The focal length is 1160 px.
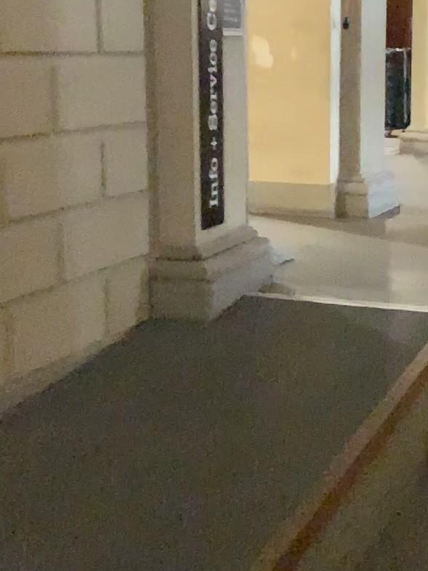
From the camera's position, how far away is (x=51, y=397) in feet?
13.5

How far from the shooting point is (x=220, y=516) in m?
3.22

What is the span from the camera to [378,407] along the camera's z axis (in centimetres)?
371

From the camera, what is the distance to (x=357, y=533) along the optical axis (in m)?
3.45

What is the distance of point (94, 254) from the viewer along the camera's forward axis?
14.8 ft

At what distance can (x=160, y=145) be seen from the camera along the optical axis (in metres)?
4.92

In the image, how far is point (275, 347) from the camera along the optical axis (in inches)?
178

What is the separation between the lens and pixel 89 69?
4.39 meters

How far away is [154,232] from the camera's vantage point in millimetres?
4942
